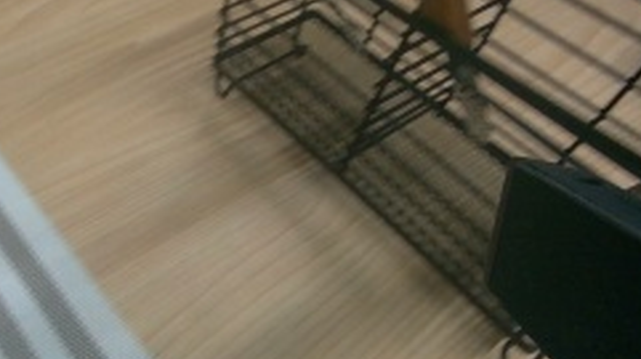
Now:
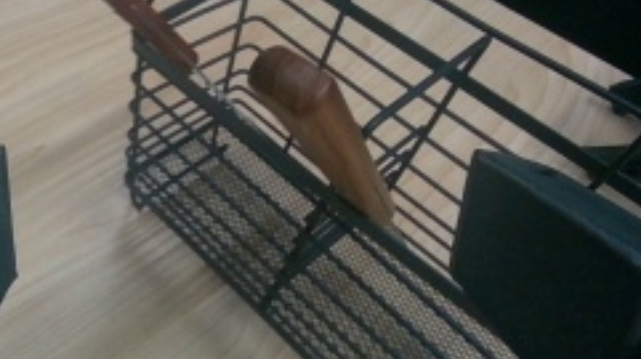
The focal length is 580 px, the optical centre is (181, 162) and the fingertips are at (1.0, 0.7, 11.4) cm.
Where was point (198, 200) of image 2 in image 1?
[284, 87]
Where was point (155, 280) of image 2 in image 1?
[237, 157]
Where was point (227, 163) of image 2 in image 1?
[313, 57]
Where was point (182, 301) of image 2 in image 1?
[262, 175]
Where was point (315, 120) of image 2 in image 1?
out of view
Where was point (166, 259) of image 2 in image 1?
[248, 140]
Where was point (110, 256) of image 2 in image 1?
[195, 135]
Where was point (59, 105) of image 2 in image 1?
[151, 10]
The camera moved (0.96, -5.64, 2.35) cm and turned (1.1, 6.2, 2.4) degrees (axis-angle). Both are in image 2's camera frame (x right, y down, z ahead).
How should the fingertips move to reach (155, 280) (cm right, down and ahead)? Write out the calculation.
In image 1: (237, 157)
Lens distortion: small
With the camera's turn undone = (237, 157) rotated by (-1.1, -6.2, -2.4) degrees = (174, 167)
Parallax in y = 167 - 280 = -113 px
Pixels from centre = 167 - 162 = 5 px
Depth = (focal length × move down - pixels from centre × move ahead) / parallax = (580 × (-5.64) - 5 × 2.35) / (-113) = (-3271.2 - 11.75) / (-113) = -3282.95 / (-113) = 29.1 cm
Right of the camera = (x - centre x) × depth / focal length = (155 - 181) × 29.1 / 580 = -1.3 cm
Down from the camera = (y - centre y) × depth / focal length = (280 - 162) × 29.1 / 580 = 5.9 cm
Offset = (right, down, depth) - fingertips = (-1.3, 5.9, 29.1) - (1.0, 0.7, 11.4) = (-2.3, 5.2, 17.7) cm
Would closing now pinch that exact spot? no
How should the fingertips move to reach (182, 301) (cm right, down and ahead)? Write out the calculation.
In image 1: (262, 175)
Lens distortion: small
With the camera's turn undone = (262, 175) rotated by (-1.1, -6.2, -2.4) degrees = (199, 184)
Parallax in y = 184 - 301 = -117 px
Pixels from centre = 184 - 162 = 22 px
Depth = (focal length × move down - pixels from centre × move ahead) / parallax = (580 × (-5.64) - 22 × 2.35) / (-117) = (-3271.2 - 51.7) / (-117) = -3322.9 / (-117) = 28.4 cm
Right of the camera = (x - centre x) × depth / focal length = (182 - 181) × 28.4 / 580 = 0.0 cm
Down from the camera = (y - centre y) × depth / focal length = (301 - 162) × 28.4 / 580 = 6.8 cm
Offset = (right, down, depth) - fingertips = (0.0, 6.8, 28.4) - (1.0, 0.7, 11.4) = (-1.0, 6.1, 17.0) cm
Would closing now pinch that exact spot? no
